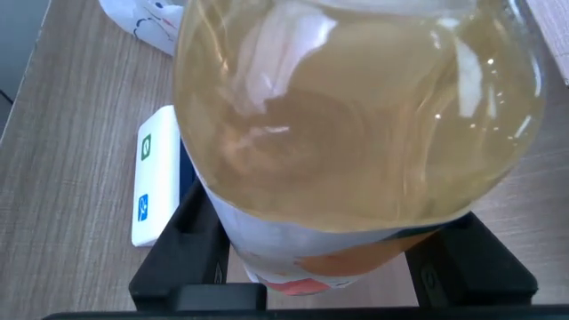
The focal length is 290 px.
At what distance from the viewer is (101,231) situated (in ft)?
0.666

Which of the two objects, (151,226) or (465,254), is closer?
(465,254)

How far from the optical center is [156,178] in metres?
0.193

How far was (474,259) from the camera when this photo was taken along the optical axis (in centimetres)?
6.9

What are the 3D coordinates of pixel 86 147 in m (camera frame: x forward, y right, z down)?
(0.212, -0.144, -0.009)

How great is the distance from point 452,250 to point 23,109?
0.256 m

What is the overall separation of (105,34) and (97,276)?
0.195 metres

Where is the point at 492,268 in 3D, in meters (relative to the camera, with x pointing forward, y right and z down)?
(0.066, 0.049, 0.025)

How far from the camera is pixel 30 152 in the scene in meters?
0.191

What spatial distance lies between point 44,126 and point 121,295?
129 millimetres

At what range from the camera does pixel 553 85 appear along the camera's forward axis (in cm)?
23.3

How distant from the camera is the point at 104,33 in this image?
0.246 metres

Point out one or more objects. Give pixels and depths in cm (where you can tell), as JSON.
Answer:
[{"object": "scanner", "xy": [156, 186], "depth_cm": 18.9}, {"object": "bottle", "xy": [356, 116]}]

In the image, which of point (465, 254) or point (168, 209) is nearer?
point (465, 254)

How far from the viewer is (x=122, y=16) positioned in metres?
0.244

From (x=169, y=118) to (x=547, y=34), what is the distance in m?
0.310

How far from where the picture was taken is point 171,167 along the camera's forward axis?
0.624 ft

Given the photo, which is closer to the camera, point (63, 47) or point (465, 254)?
point (465, 254)
